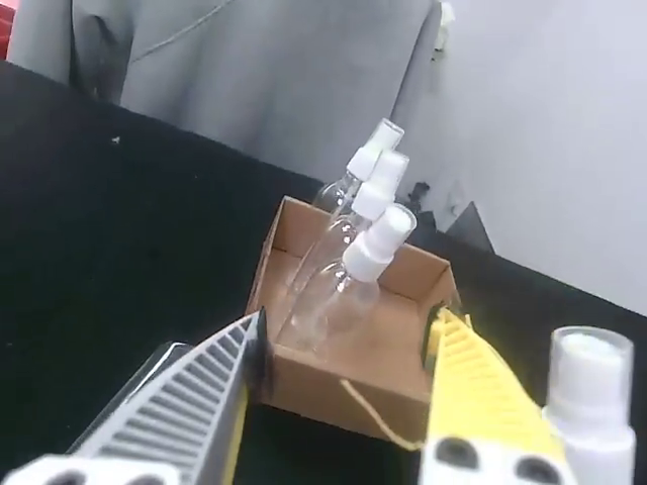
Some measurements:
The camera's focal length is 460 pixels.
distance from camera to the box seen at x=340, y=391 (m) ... 0.269
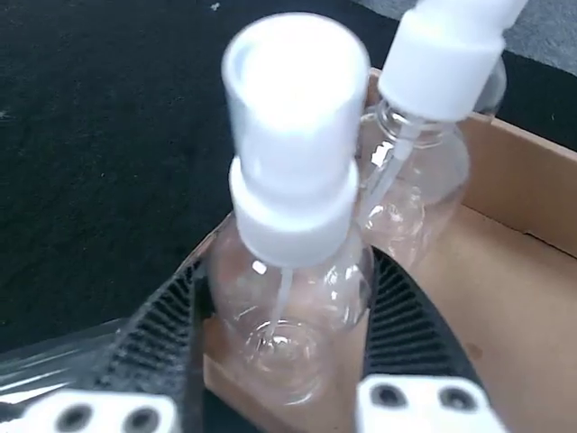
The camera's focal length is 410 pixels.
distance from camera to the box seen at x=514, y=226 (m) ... 0.202
